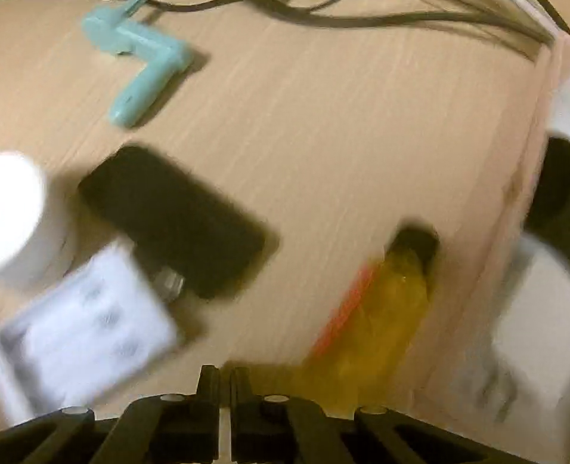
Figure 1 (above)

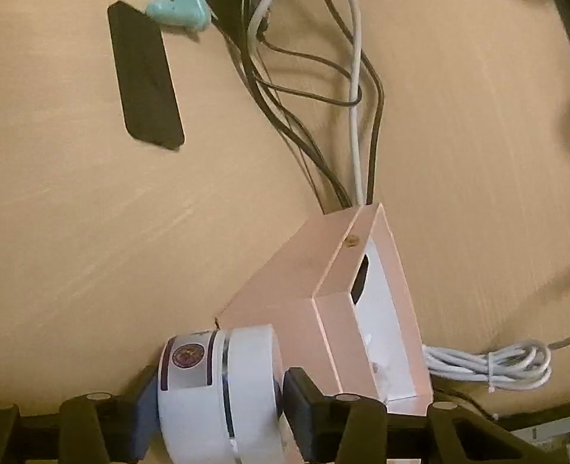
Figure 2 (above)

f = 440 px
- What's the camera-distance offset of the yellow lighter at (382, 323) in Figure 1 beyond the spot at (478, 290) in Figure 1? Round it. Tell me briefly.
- 4 cm farther.
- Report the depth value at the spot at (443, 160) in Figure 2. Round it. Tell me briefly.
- That's 40 cm.
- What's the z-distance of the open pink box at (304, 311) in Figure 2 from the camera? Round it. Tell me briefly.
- Estimated at 20 cm.
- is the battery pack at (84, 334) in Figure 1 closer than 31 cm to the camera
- Yes.
